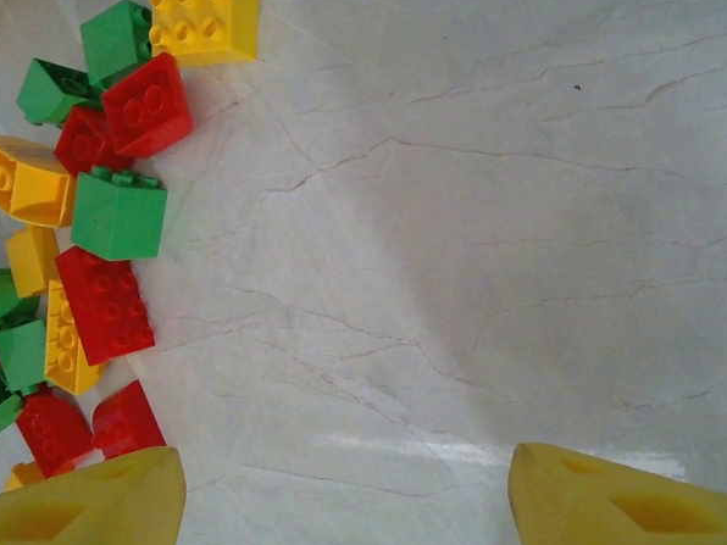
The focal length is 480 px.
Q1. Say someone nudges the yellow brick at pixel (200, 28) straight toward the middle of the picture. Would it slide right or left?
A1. right

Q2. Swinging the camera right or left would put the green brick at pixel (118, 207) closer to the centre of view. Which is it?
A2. left

